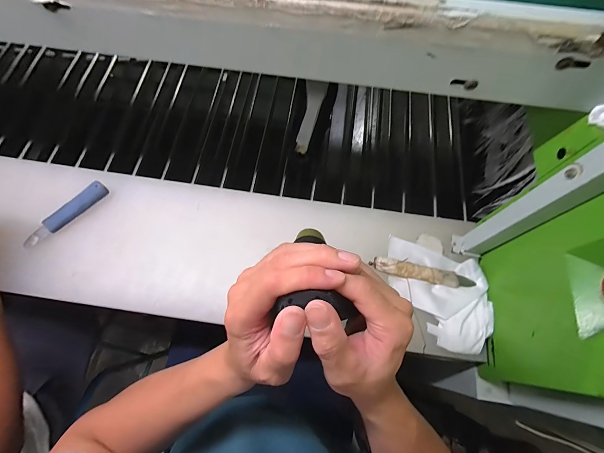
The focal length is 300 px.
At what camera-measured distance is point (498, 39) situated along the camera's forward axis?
10.98 inches

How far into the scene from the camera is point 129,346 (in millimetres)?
1139

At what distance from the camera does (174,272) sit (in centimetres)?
50.1

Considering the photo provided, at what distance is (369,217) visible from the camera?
615 mm

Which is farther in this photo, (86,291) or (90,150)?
(90,150)

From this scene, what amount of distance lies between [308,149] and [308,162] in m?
0.028

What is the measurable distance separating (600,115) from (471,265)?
25.6 cm

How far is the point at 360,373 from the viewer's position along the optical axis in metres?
0.230

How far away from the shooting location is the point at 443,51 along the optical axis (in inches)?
11.77

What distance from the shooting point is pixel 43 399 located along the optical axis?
1.839 ft

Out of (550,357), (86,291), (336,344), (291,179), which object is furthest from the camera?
(291,179)

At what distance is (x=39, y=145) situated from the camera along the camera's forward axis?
0.694 meters

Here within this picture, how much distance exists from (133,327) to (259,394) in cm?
87.2

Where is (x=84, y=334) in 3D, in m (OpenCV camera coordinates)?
(-0.464, 0.231, 0.635)

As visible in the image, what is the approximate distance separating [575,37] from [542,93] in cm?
6.0

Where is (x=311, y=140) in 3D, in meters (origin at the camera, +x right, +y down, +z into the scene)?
(0.020, -0.181, 0.632)

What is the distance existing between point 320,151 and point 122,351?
1.081 meters

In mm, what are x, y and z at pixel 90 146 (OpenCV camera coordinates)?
(-477, -180, 675)

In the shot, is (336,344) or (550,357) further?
(550,357)

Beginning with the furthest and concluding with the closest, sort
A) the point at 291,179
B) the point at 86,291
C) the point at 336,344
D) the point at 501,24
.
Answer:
1. the point at 291,179
2. the point at 86,291
3. the point at 501,24
4. the point at 336,344

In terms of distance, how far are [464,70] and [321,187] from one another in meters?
0.358

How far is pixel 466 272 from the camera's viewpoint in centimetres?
49.8

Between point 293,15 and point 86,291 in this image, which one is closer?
point 293,15
